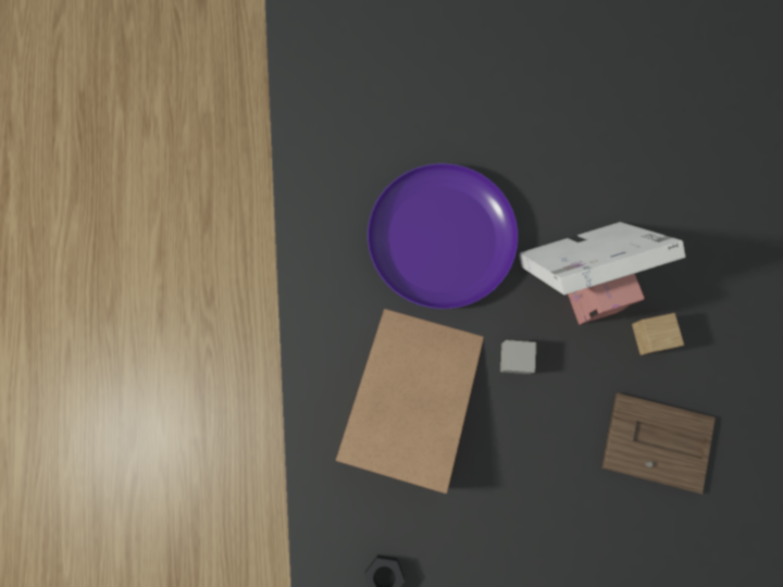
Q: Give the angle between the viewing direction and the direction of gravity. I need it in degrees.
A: 11 degrees.
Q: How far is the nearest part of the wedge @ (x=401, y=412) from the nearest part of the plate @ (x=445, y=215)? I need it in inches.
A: 0.8 inches.
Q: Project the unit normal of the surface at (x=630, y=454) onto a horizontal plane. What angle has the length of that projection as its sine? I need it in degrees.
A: 0 degrees.
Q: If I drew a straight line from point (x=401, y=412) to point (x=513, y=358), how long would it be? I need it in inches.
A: 5.5 inches.
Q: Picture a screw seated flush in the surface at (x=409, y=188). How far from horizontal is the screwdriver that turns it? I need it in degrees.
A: 61 degrees.
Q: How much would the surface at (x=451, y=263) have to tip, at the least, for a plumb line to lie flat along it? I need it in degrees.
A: 90 degrees.
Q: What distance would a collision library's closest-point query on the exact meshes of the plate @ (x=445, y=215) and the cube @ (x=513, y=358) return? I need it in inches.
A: 2.2 inches.
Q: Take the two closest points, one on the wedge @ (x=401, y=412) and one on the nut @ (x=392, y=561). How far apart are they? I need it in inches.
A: 3.4 inches.
